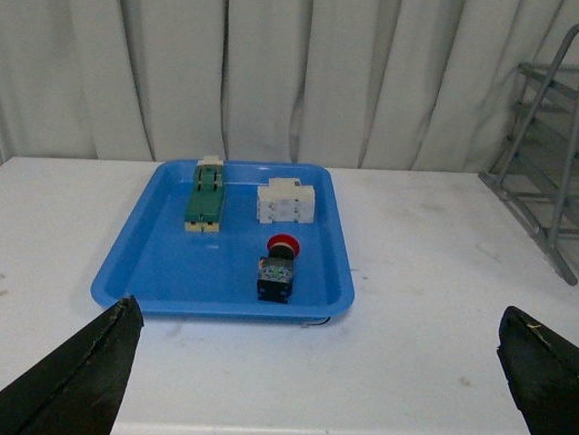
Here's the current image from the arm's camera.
Depth-wise, how much farther is the point at (409,210) than the point at (21,247), in cm? Format: JSON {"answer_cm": 11.8}
How far is it from the point at (342,286) over to the button at (278,268), in cm? Format: JSON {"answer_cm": 7.0}
The button at (278,268) is less than 31 centimetres from camera, true? Format: JSON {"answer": false}
